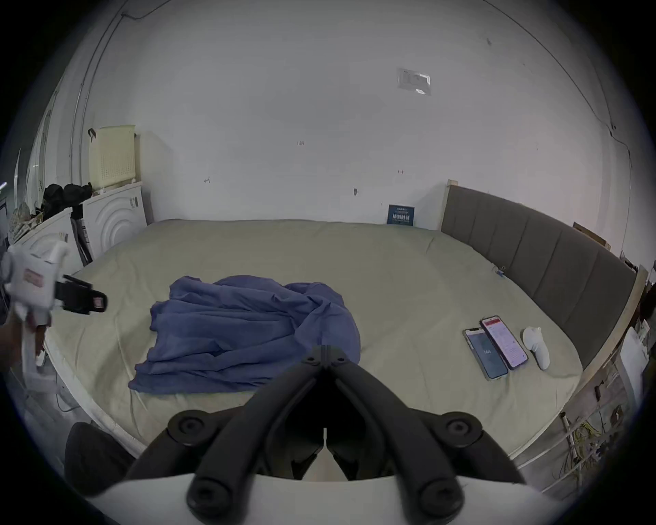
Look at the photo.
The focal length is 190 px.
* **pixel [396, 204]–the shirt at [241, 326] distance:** 1125 millimetres.
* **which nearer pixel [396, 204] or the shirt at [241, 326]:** The shirt at [241, 326].
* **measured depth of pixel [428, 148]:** 973 millimetres.
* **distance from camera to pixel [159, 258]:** 584 millimetres.
